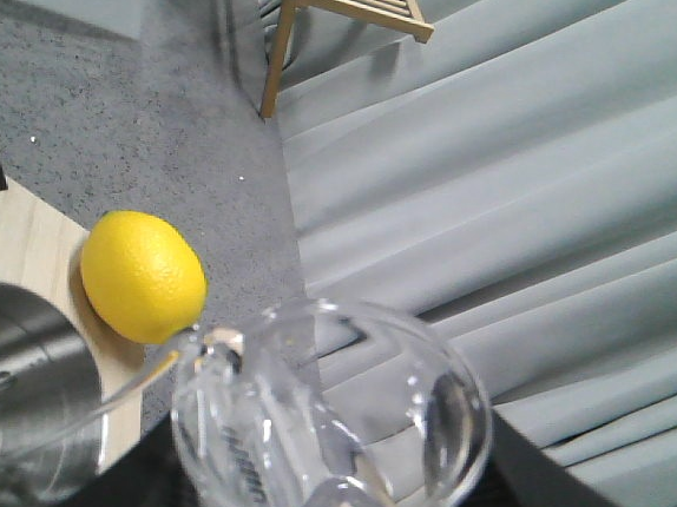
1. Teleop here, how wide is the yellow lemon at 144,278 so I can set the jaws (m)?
0.064
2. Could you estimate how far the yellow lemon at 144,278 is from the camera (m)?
0.324
